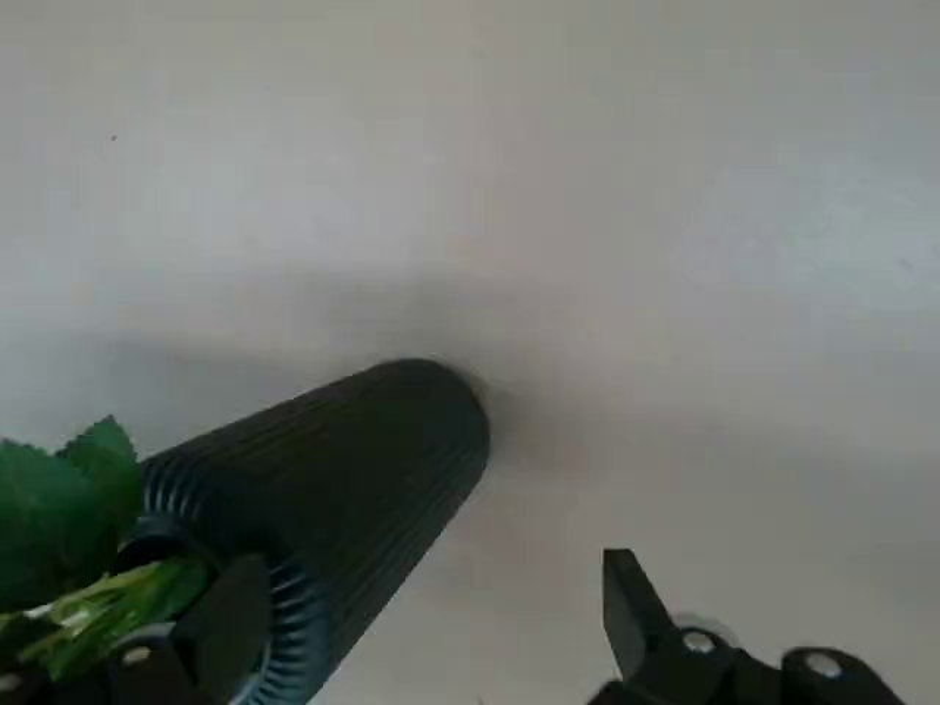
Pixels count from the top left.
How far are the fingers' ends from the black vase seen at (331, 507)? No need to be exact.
Looks like 5 cm.
